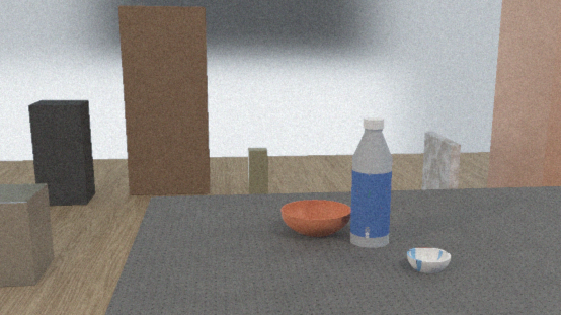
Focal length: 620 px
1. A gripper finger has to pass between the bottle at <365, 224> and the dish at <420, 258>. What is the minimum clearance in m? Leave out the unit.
0.067
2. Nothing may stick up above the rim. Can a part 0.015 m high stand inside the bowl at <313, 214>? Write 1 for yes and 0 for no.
1
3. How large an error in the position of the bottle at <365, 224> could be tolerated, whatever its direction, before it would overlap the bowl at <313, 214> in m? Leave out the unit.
0.006
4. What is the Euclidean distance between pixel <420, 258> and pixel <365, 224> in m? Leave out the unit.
0.096
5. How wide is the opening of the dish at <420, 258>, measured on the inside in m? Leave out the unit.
0.051
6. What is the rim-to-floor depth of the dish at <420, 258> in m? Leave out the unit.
0.014
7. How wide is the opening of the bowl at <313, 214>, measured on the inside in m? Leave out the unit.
0.106
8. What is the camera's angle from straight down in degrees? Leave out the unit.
78
